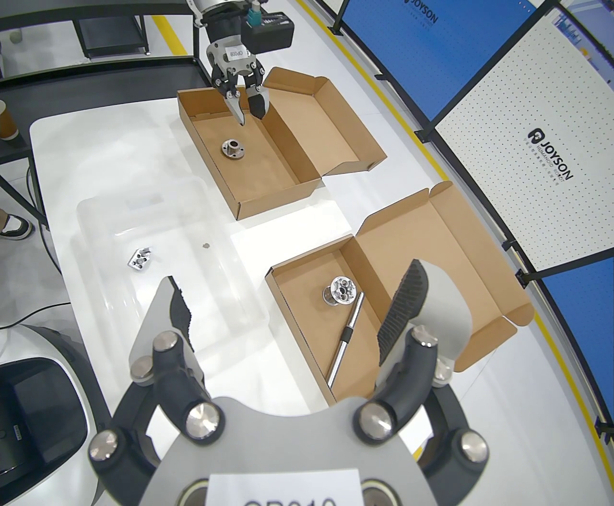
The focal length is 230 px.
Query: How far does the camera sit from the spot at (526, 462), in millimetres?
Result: 1062 mm
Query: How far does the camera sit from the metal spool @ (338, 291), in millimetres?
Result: 453 mm
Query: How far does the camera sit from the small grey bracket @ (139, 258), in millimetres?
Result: 413 mm
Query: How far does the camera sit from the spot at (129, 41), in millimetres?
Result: 1150 mm
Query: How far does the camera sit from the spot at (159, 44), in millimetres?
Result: 1316 mm
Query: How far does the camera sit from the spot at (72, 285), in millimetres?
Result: 365 mm
